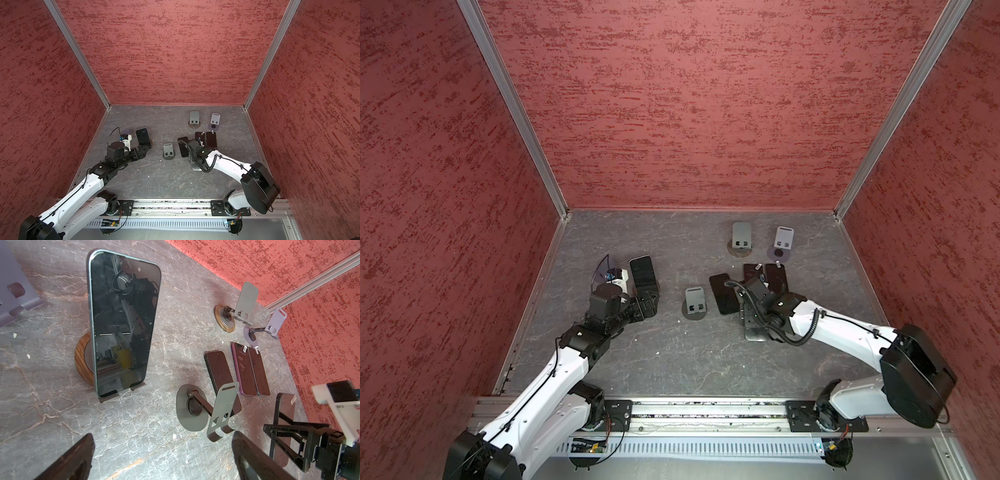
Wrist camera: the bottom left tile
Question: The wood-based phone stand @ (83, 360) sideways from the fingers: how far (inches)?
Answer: Best guess: 4.3 inches to the left.

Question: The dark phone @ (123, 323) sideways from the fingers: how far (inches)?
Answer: Best guess: 1.6 inches to the left.

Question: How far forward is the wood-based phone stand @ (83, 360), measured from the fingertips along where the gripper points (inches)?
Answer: The wood-based phone stand @ (83, 360) is 4.5 inches ahead.

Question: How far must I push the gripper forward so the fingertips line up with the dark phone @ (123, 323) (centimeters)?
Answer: Estimated 8.3 centimeters.

